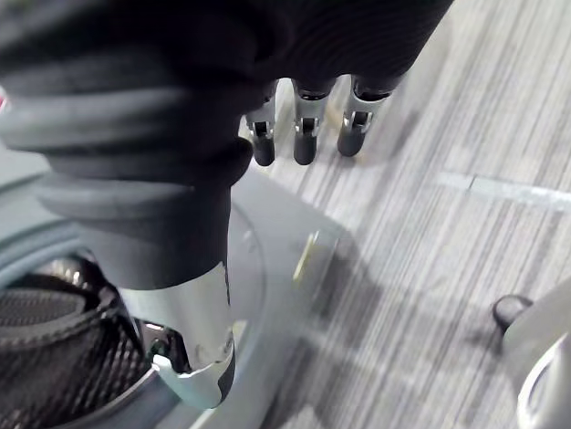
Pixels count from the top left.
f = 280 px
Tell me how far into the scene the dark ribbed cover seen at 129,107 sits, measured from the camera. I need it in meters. 0.042 m
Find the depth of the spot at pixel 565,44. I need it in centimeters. 55.6 cm
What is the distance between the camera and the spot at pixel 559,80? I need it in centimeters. 54.4 cm
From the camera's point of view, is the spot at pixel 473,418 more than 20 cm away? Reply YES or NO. YES
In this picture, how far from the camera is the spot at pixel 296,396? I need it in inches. 24.9 in
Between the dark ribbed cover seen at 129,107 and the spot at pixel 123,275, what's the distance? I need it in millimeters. 38 mm
